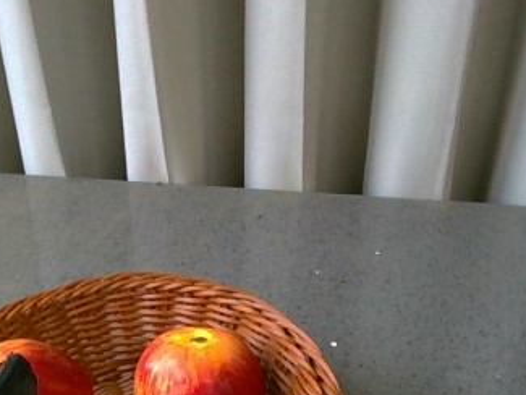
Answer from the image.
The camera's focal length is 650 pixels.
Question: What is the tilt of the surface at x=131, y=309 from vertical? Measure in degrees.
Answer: 21 degrees

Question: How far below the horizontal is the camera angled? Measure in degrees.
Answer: 27 degrees

